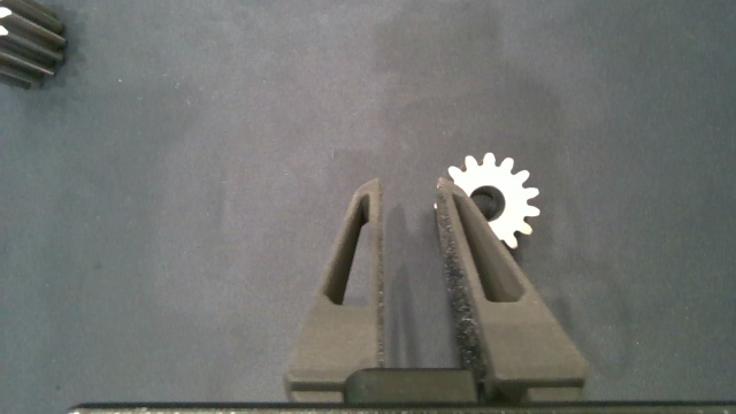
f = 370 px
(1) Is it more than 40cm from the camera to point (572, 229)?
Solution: no
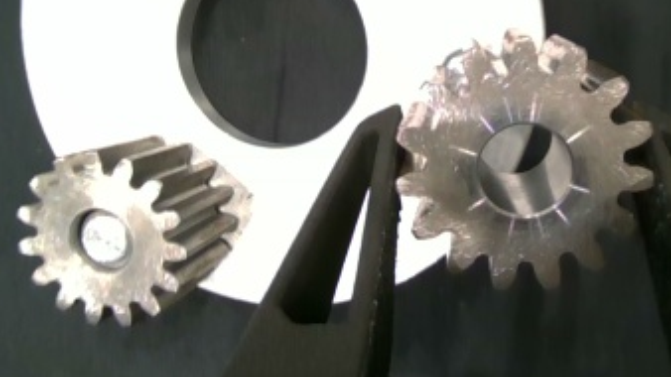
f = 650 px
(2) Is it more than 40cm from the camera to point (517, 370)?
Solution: no
